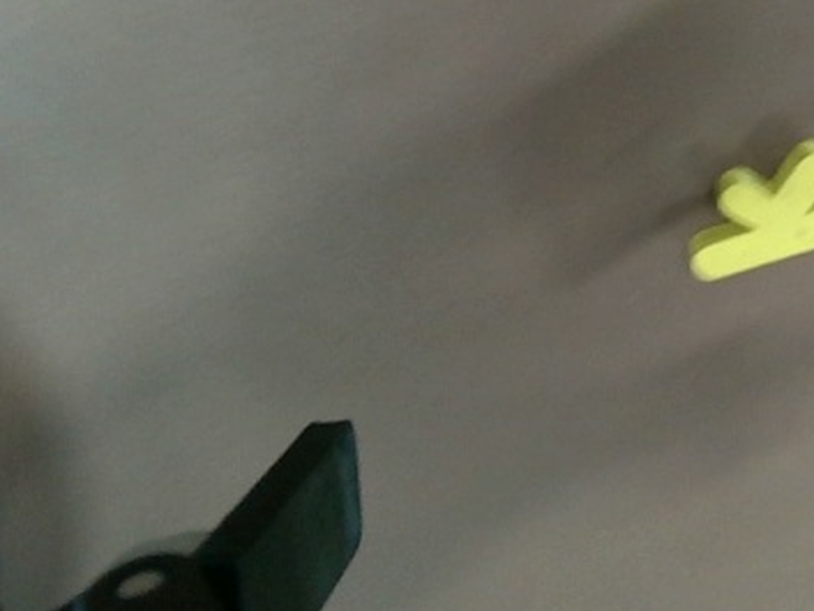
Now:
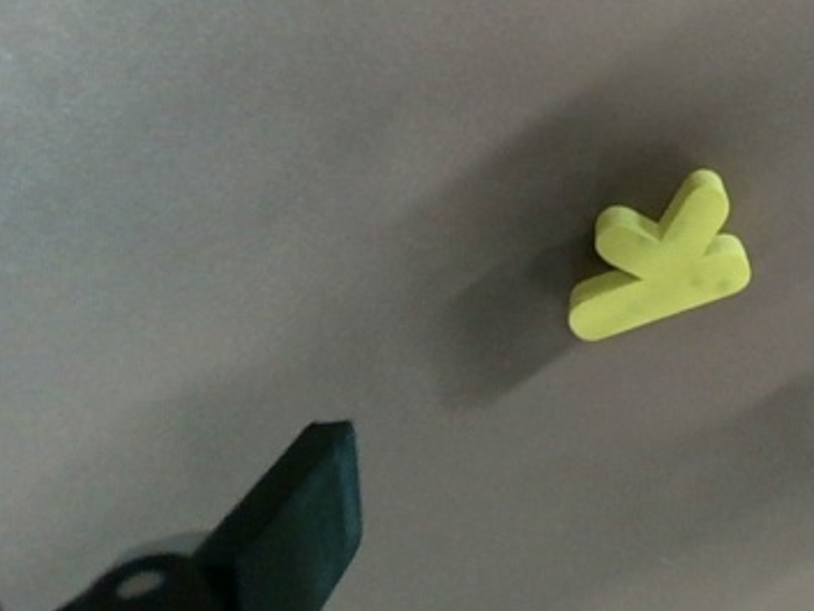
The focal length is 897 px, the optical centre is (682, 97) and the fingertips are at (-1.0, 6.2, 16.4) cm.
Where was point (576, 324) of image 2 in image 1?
[698, 265]
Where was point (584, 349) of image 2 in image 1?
[701, 284]
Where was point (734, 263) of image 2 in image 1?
out of view
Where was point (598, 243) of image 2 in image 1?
[721, 199]
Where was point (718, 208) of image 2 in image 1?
out of view
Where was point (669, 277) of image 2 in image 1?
[778, 229]
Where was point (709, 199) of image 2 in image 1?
out of view
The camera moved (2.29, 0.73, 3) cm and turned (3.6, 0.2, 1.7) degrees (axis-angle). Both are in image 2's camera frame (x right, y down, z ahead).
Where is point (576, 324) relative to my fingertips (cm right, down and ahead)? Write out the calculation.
Match in image 1: (698, 265)
Lens distortion: small
With the camera's turn undone = (698, 265) rotated by (-3.6, -0.2, -1.7) degrees = (701, 324)
Disparity in x = 701 - 576 = 125 px
Pixels from centre = 701 - 682 = 19 px
Depth = (focal length * move right - pixels from centre * move ahead) / disparity = (897 * 2.29 - 19 * 3) / 125 = (2054.13 - 57) / 125 = 1997.13 / 125 = 16.0 cm
Right of the camera = (x - centre x) * depth / focal length = (576 - 682) * 16.0 / 897 = -1.9 cm
Down from the camera = (y - centre y) * depth / focal length = (324 - 97) * 16.0 / 897 = 4.0 cm
From the fingertips = (right, down, depth) - fingertips = (-1.9, 4.0, 16.0) - (-1.0, 6.2, 16.4) = (-0.9, -2.2, -0.4) cm
Between the fingers? no
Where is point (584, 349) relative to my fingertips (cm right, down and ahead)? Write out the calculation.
Match in image 1: (701, 284)
Lens distortion: small
With the camera's turn undone = (701, 284) rotated by (-3.6, -0.2, -1.7) degrees = (705, 343)
Disparity in x = 705 - 584 = 121 px
Pixels from centre = 705 - 682 = 23 px
Depth = (focal length * move right - pixels from centre * move ahead) / disparity = (897 * 2.29 - 23 * 3) / 121 = (2054.13 - 69) / 121 = 1985.13 / 121 = 16.4 cm
Right of the camera = (x - centre x) * depth / focal length = (584 - 682) * 16.4 / 897 = -1.8 cm
Down from the camera = (y - centre y) * depth / focal length = (349 - 97) * 16.4 / 897 = 4.6 cm
From the fingertips = (right, down, depth) - fingertips = (-1.8, 4.6, 16.4) - (-1.0, 6.2, 16.4) = (-0.8, -1.6, 0.0) cm
Between the fingers? maybe
